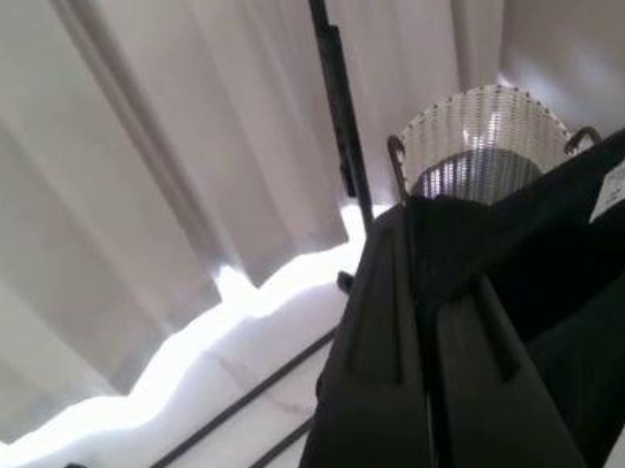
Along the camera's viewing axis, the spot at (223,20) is 964 mm out.
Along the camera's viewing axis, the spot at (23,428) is 1196 mm out.
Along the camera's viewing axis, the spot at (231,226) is 1222 mm out.
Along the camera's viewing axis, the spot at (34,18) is 828 mm out.
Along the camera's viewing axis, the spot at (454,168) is 1160 mm out.
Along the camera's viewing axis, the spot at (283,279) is 1371 mm out.
